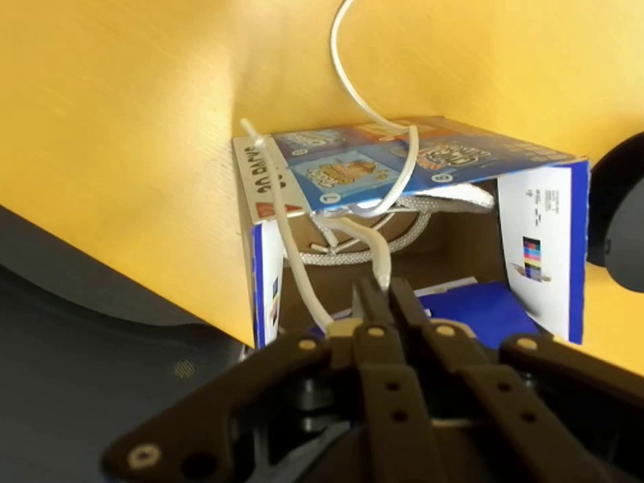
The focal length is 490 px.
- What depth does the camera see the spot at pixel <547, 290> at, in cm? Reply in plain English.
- The distance from the camera to the spot at pixel <547, 290> is 41.3 cm.
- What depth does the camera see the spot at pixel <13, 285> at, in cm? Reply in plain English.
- The distance from the camera to the spot at pixel <13, 285> is 62.0 cm.
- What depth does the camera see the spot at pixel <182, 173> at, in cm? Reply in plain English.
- The distance from the camera to the spot at pixel <182, 173> is 52.3 cm.
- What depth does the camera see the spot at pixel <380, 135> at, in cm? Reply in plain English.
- The distance from the camera to the spot at pixel <380, 135> is 46.4 cm.
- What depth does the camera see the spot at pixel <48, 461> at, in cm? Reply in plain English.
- The distance from the camera to the spot at pixel <48, 461> is 48.8 cm.
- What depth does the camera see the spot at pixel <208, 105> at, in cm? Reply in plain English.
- The distance from the camera to the spot at pixel <208, 105> is 49.7 cm.
